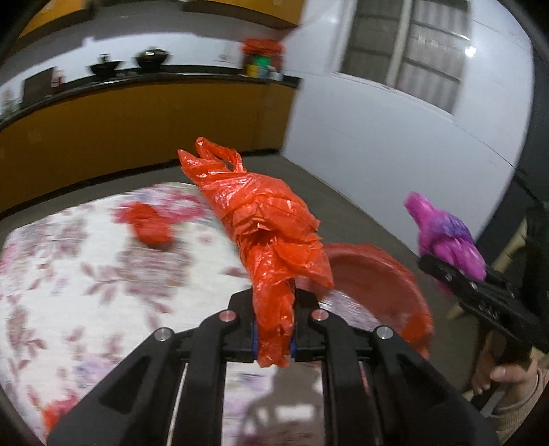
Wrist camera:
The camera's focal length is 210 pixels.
From the camera, how far is point column 179, row 221?
1. 19 cm
2. 130 cm
3. 37 cm
4. 69 cm
=> 3
Which is the closer of the two, point column 356, row 255 or point column 231, row 352?
1. point column 231, row 352
2. point column 356, row 255
=> 1
From the camera's viewpoint, is point column 304, row 146 closer in than point column 256, row 219?
1. Yes
2. No
=> 2
